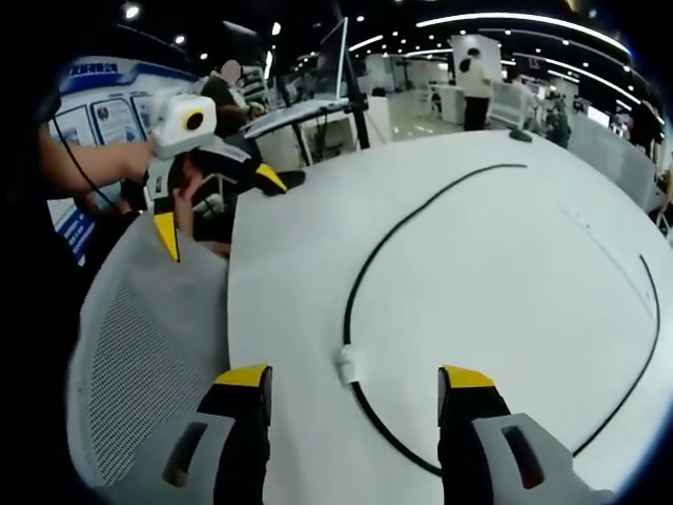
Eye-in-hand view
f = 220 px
The 3D distance between the surface at (339, 268) and the surface at (315, 291) comes to 1.6 inches.
The surface at (435, 405) is at a depth of 5.7 inches.
The range from the camera to the surface at (328, 153) is 85.4 inches.
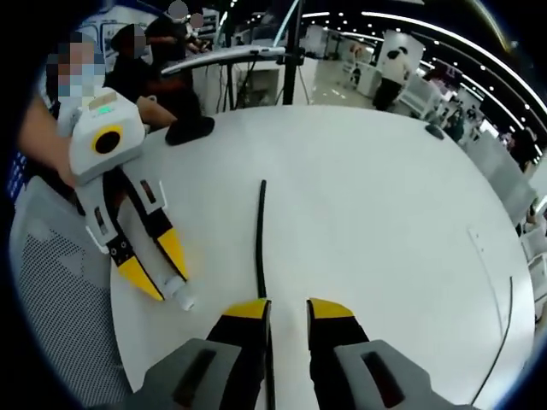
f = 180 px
The 3D distance between the surface at (321, 161) and the surface at (382, 263) comes to 7.0 inches.
The surface at (201, 128) is at a depth of 11.2 inches.
The range from the camera to the surface at (321, 161) is 10.8 inches.
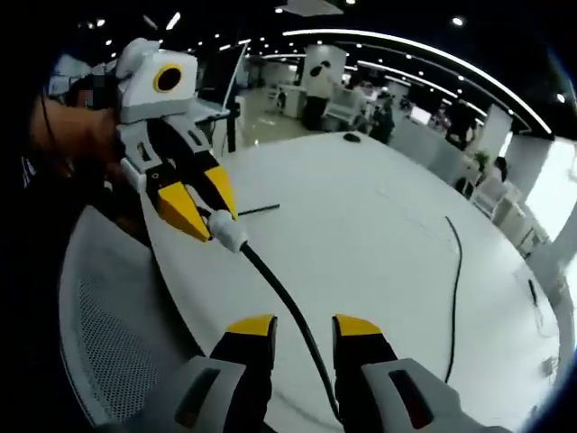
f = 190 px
The 3D distance between the surface at (242, 81) and the surface at (435, 299) comes to 235.6 inches.
The surface at (435, 299) is at a depth of 11.8 inches.
The range from the camera to the surface at (421, 205) is 22.2 inches.
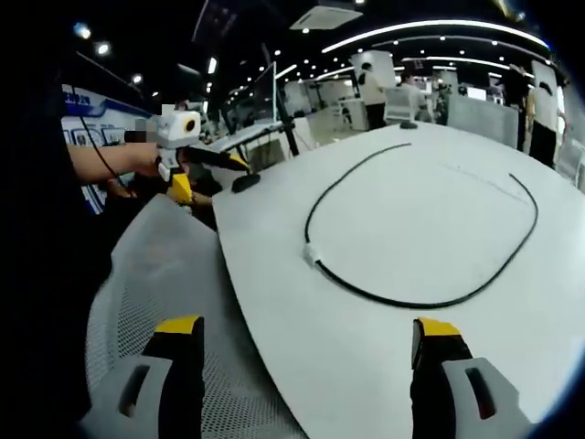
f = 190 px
The 3D distance between the surface at (233, 189) and the surface at (389, 107) comes to 115.9 inches.
The surface at (286, 78) is at a depth of 165.8 inches.
The range from the camera to the surface at (318, 272) is 10.2 inches.
